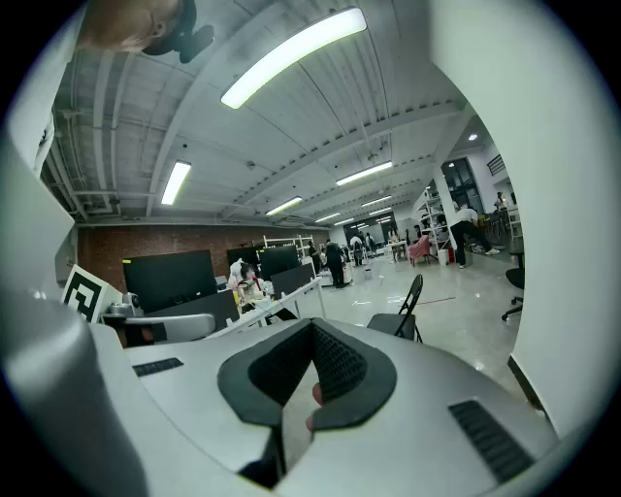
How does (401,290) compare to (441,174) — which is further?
(441,174)

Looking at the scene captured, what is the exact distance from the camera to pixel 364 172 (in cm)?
264.3

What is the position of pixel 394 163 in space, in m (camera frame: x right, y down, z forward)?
(2.085, -2.137, 3.208)

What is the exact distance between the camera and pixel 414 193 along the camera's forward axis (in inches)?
185.47

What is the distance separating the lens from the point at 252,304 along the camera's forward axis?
1149 mm

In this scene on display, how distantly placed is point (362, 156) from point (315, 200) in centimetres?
210.5

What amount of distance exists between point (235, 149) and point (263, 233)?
11.460ft

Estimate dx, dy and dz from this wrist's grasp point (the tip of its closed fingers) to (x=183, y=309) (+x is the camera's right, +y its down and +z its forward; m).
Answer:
(-0.815, 0.347, 0.593)

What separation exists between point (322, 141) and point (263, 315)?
2587 mm

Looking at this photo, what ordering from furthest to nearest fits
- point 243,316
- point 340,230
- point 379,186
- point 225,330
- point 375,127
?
point 340,230 > point 379,186 > point 375,127 > point 243,316 > point 225,330

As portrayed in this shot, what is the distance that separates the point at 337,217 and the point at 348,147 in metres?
3.614

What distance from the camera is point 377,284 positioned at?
3.366 m

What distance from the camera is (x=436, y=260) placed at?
3.812 metres

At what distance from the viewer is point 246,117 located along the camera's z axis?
1.332 metres

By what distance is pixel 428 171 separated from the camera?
3.652m

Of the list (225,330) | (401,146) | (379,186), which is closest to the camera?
(225,330)

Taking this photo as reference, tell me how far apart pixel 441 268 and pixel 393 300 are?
2007mm

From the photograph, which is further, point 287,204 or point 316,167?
point 287,204

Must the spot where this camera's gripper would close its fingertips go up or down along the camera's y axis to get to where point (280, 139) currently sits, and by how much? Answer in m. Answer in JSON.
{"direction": "up", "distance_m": 1.649}

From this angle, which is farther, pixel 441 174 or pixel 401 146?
pixel 441 174

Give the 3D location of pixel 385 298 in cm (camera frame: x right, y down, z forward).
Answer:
(134.2, 98.1, 248.5)

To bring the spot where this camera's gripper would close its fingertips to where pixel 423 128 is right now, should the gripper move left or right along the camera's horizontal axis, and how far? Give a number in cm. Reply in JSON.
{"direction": "right", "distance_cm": 203.7}

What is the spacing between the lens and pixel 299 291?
1629mm

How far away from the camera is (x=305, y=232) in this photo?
553.7cm

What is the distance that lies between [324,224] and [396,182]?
10.089 ft

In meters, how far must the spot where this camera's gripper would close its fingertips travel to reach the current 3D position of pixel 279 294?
1.413

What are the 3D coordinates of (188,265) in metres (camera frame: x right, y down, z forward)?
(-0.899, 0.140, 0.856)
